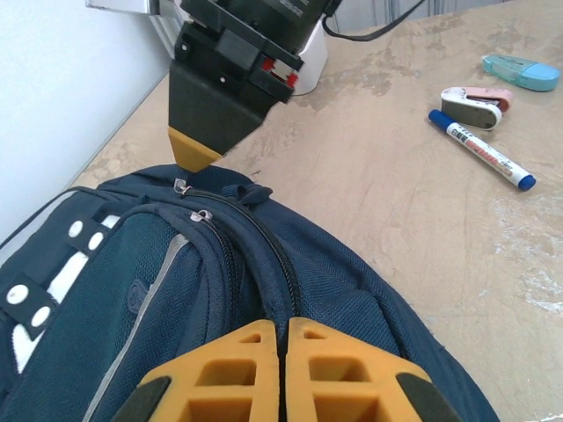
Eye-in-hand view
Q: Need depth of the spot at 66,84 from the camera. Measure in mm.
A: 615 millimetres
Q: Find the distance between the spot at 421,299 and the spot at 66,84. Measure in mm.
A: 675 millimetres
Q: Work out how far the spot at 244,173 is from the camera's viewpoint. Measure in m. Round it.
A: 0.43 metres
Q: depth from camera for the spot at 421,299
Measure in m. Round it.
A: 0.26 metres
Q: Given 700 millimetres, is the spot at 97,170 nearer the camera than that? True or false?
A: true
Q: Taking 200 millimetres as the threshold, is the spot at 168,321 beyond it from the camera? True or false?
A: false
